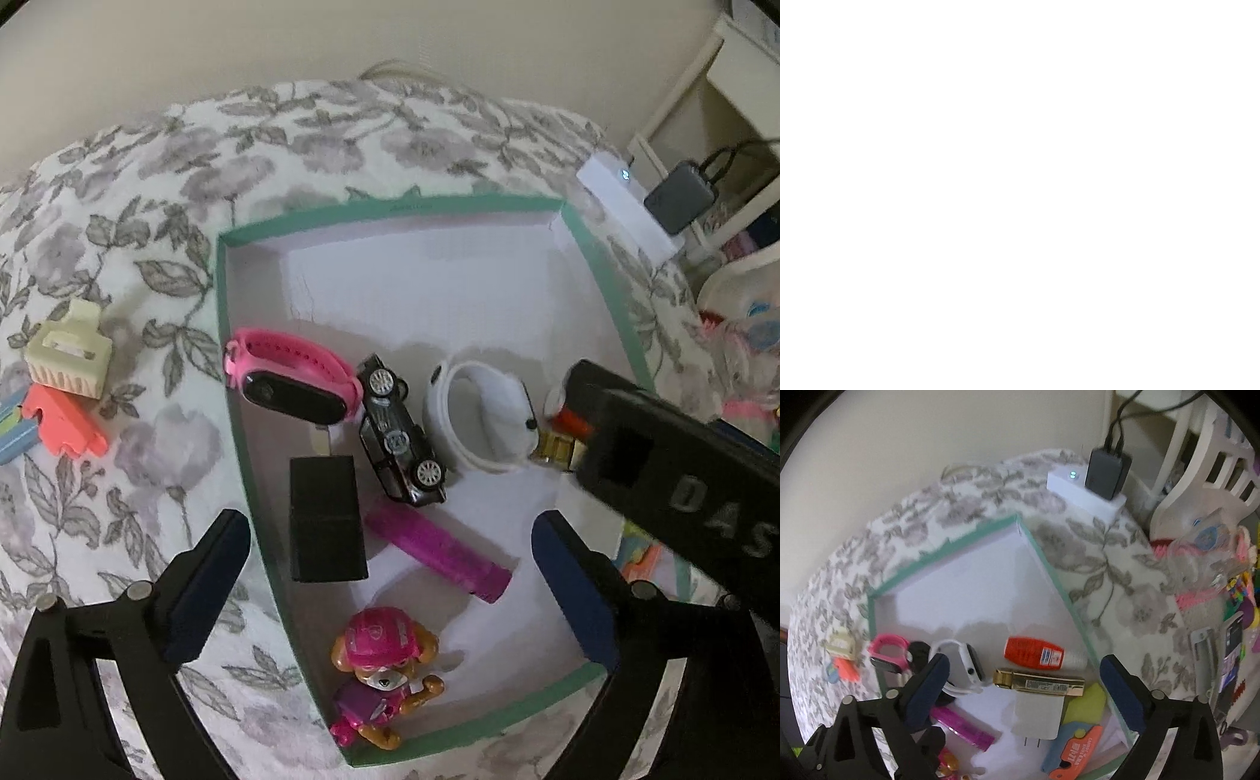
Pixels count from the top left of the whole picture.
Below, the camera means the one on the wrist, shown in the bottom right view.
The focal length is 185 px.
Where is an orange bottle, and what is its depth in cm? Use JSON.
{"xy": [1035, 654], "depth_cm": 15.6}
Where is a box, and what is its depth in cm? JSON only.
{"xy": [1059, 591], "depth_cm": 17.1}
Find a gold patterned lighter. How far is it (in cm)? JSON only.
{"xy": [1039, 682], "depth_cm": 14.7}
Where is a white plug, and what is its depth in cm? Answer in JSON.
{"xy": [1037, 715], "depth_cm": 13.4}
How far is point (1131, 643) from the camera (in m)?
0.170
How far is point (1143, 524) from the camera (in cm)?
29.2
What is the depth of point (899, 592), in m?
0.215
